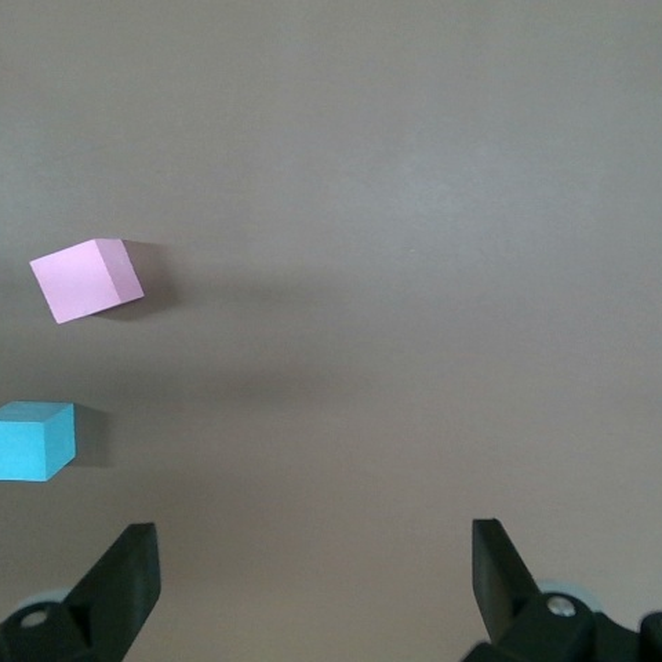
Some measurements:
1. Sweeping right in the camera image, does the gripper travel toward or away from the pink block near (88, 280)?
[a] away from
[b] toward
a
2. Which side should I shove the pink block near (88, 280) from, right or left, so it slides out of the frame across the closer side edge?
[a] left
[b] right
b
3. Seen from the camera, to align the gripper with the light blue block near (26, 442), should I move the light blue block near (26, 442) left or right?
[a] left
[b] right
b
